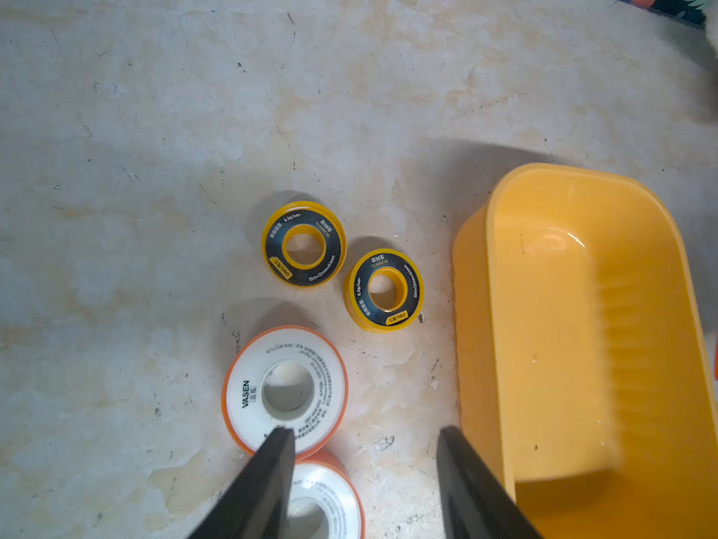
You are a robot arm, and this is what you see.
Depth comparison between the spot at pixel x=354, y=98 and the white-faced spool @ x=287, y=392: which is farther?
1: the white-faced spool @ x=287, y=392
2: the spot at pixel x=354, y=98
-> 2
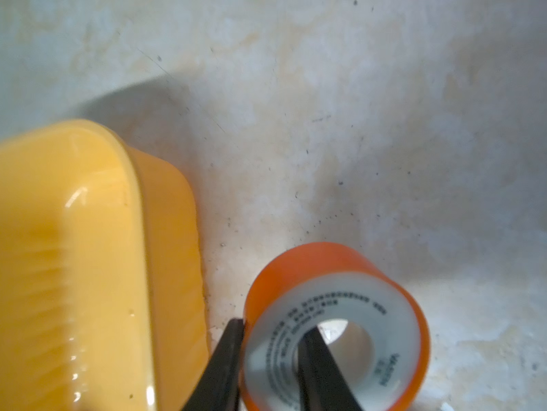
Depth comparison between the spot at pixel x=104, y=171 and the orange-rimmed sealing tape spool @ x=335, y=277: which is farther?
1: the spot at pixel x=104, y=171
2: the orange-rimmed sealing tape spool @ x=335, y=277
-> 1
